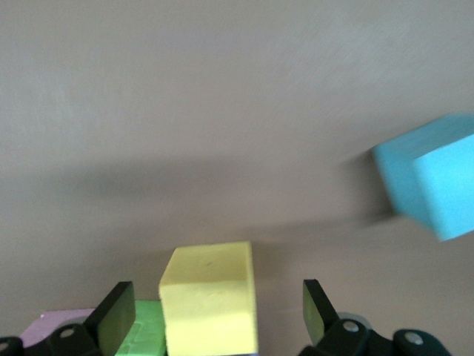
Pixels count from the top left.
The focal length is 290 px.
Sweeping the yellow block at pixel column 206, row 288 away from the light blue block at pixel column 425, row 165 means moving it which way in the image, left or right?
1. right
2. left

2

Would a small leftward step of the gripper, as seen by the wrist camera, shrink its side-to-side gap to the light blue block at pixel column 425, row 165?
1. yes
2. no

2

